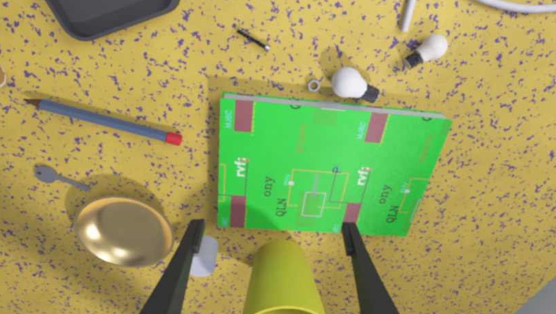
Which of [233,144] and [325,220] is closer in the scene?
[233,144]

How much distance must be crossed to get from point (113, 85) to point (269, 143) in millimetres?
142

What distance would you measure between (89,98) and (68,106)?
1.8 cm

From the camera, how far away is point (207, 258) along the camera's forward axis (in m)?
0.337

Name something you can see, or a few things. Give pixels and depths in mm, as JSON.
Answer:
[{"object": "nut", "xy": [316, 87], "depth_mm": 280}, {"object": "bolt", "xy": [255, 41], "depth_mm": 257}, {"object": "cup", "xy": [282, 286], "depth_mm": 303}, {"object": "cap", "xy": [205, 258], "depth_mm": 337}, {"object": "pencil", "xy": [106, 121], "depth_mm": 280}, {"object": "bulb", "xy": [353, 85], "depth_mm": 257}]

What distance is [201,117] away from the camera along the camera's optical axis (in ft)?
0.960

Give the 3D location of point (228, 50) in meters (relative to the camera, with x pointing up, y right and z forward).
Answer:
(0.088, -0.041, 0.264)

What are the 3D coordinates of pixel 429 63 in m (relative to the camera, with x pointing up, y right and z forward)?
(0.081, 0.131, 0.275)

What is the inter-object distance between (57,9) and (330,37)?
20.7cm

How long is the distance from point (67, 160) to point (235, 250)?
197 millimetres

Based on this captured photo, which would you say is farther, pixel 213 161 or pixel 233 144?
pixel 213 161

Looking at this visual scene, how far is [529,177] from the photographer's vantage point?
13.37 inches

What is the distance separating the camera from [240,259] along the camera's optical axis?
1.257ft

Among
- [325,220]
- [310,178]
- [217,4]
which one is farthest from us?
[325,220]

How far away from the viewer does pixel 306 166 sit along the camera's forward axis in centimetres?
30.1

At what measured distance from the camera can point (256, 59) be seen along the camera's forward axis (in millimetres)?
269

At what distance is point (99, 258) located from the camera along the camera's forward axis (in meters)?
0.349

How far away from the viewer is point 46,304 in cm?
40.9
